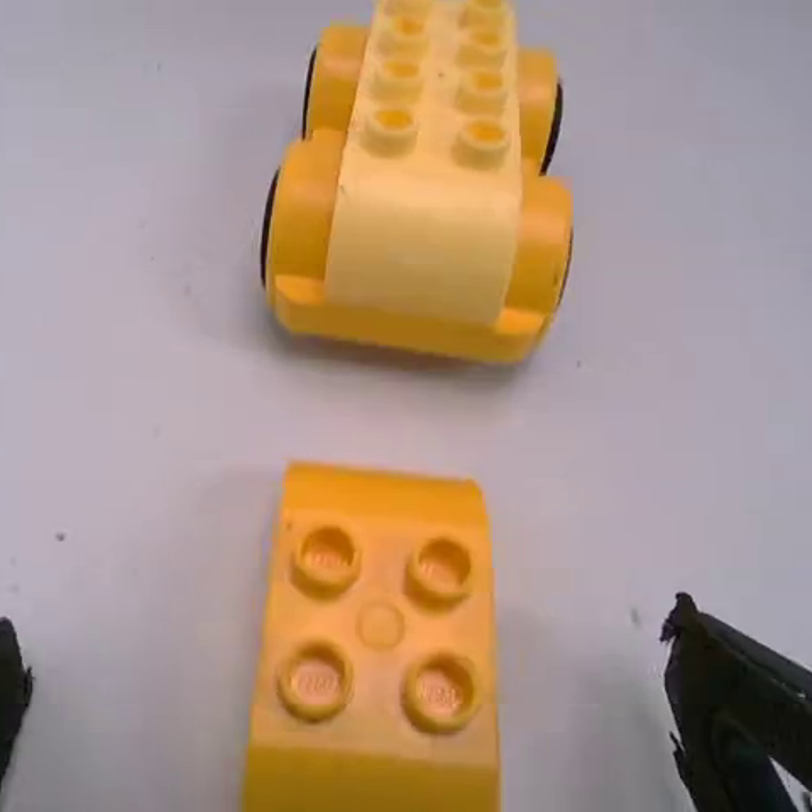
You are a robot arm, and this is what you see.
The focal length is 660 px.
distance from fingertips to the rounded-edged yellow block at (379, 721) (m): 0.015
